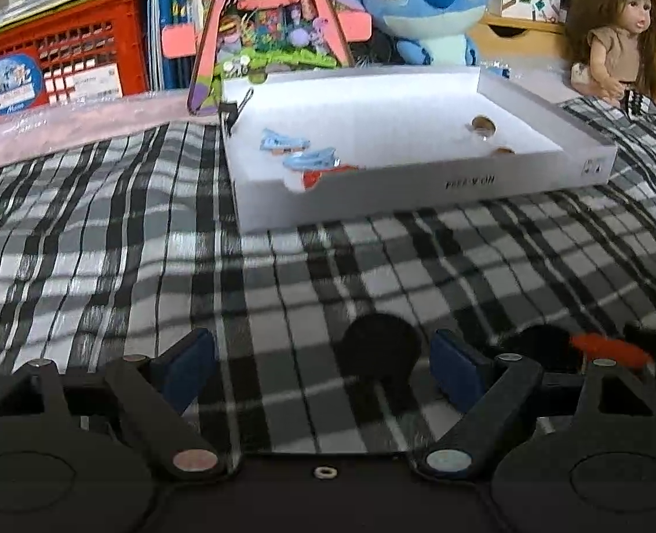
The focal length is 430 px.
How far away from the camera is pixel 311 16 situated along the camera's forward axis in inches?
15.11

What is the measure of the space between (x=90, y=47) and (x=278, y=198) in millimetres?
369

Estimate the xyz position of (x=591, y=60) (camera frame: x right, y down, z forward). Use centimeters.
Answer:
(37.5, -28.1, 47.5)

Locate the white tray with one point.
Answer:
[421,190]

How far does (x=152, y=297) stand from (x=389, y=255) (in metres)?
0.126

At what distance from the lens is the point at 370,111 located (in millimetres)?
386

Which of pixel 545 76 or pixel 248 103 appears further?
pixel 545 76

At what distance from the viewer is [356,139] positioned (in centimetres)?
34.1

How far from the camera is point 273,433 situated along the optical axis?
0.511ft

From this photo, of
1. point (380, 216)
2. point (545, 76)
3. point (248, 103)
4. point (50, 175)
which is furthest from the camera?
point (545, 76)

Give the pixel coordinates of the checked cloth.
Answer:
(96, 225)

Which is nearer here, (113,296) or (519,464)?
(519,464)

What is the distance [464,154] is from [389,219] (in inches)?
4.56

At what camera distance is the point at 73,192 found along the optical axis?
28.4cm

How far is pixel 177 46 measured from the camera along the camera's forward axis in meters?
0.390

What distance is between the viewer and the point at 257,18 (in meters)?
0.378

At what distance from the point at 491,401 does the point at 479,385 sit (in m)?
0.023

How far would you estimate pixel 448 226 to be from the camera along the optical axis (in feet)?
0.827

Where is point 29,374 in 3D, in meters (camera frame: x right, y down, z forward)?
(-0.068, 0.026, 0.080)
